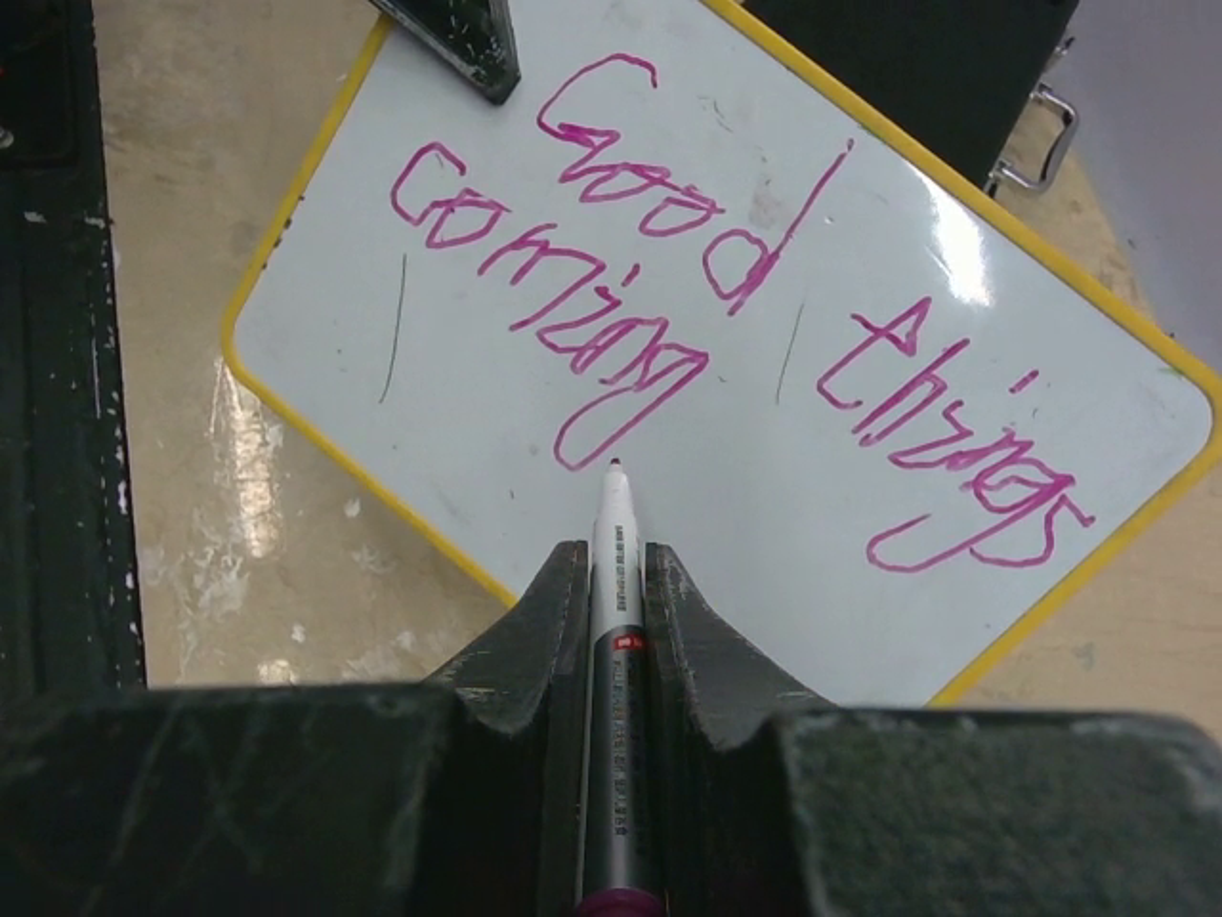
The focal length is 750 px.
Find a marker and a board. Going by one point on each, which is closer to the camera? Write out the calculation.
Marker: pixel (617, 858), depth ≈ 7.9 cm
Board: pixel (680, 266), depth ≈ 24.8 cm
Comparison: 7.9 < 24.8
Closer: marker
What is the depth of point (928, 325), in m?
0.234
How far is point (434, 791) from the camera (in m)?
0.031
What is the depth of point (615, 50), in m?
0.240
